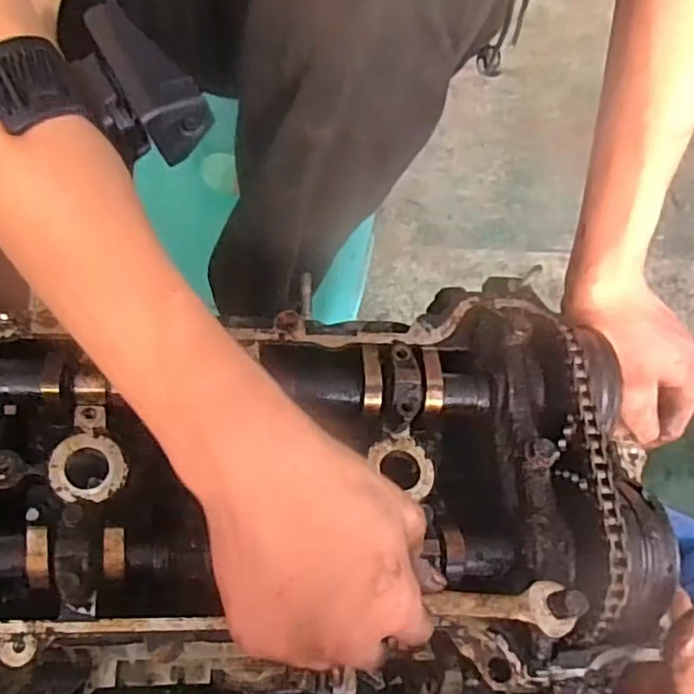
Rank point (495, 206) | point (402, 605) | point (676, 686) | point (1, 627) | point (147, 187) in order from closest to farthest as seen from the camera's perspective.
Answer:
point (402, 605)
point (1, 627)
point (676, 686)
point (147, 187)
point (495, 206)

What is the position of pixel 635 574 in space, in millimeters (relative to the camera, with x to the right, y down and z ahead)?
(141, 115, 322)

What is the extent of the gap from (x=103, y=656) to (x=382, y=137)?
0.488m

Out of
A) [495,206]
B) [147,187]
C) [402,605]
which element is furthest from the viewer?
[495,206]

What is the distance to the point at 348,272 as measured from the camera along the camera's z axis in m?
0.880

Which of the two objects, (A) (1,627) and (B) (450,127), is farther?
(B) (450,127)

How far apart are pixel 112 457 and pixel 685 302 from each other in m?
1.406

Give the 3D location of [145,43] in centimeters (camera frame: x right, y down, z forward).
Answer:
(-9.0, -13.0, 29.1)

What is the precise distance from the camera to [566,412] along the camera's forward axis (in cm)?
36.9

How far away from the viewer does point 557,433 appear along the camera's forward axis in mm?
367

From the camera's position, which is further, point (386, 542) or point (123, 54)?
point (123, 54)

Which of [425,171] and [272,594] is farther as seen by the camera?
[425,171]

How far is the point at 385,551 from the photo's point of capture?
22.8 centimetres

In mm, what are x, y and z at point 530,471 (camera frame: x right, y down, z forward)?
(99, 71, 358)

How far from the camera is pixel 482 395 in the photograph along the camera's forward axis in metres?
0.385

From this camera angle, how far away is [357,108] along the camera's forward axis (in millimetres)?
385

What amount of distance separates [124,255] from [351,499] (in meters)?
0.127

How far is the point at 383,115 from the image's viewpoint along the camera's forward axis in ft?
1.302

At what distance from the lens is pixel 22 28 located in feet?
0.871

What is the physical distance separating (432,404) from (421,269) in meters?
0.938

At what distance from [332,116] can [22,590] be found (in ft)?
1.007

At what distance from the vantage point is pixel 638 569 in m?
0.322

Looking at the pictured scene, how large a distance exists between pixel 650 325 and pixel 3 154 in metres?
0.350
